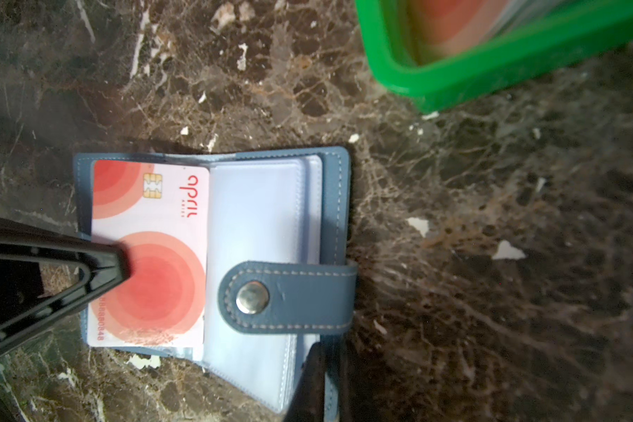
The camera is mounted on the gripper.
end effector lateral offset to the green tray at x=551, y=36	Right 3.9cm.
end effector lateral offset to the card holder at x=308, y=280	Left 0.7cm.
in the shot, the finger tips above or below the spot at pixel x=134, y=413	Above.
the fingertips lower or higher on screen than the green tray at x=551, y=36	Lower.
